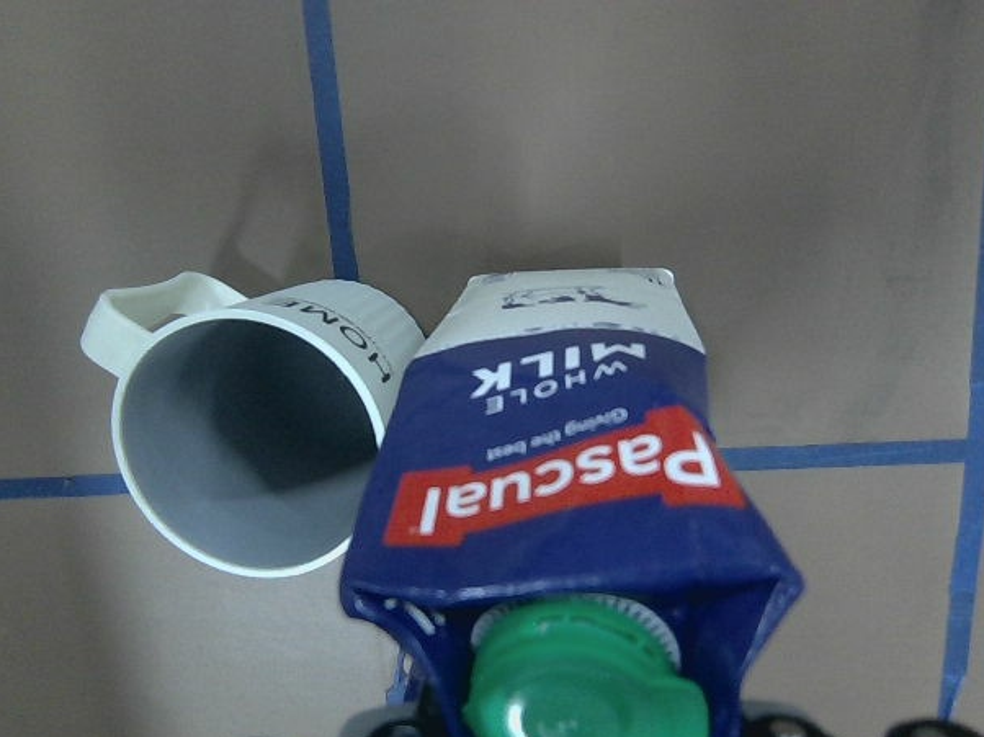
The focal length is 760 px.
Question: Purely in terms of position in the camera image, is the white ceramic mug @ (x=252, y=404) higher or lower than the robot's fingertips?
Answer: Higher

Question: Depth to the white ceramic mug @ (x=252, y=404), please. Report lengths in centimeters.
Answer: 29.2 cm

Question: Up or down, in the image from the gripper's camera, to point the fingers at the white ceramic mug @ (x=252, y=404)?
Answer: Up

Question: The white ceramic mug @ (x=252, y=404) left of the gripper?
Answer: Yes

